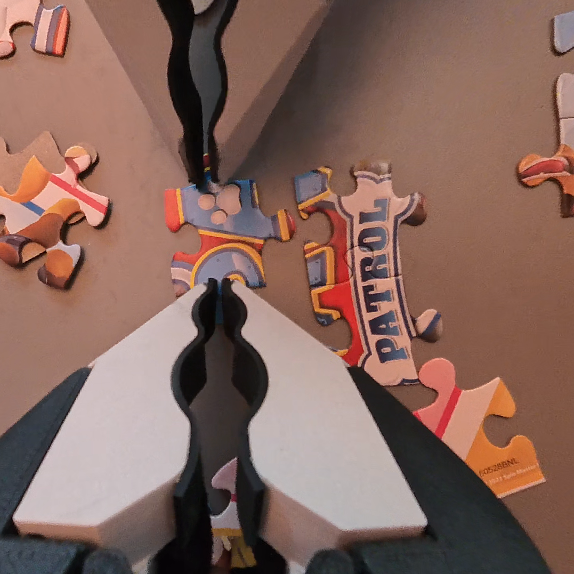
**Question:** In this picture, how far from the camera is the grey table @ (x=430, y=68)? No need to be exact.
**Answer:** 164 millimetres

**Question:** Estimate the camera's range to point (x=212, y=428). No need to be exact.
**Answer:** 149 millimetres

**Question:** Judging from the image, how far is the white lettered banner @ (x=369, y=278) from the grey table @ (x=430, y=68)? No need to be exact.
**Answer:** 74 millimetres

